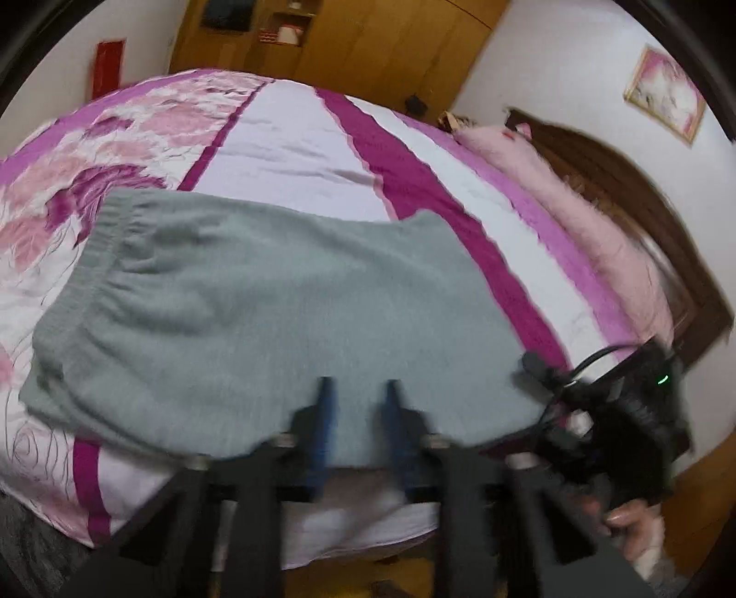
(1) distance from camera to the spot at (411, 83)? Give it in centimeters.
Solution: 218.6 cm.
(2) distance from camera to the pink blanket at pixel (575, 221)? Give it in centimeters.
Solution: 84.2 cm.
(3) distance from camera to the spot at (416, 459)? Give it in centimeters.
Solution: 8.0 cm.
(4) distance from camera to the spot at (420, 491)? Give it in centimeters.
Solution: 6.8 cm.
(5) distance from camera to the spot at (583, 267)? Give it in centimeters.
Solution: 66.4 cm.
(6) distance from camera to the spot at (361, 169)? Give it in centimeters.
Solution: 37.3 cm.
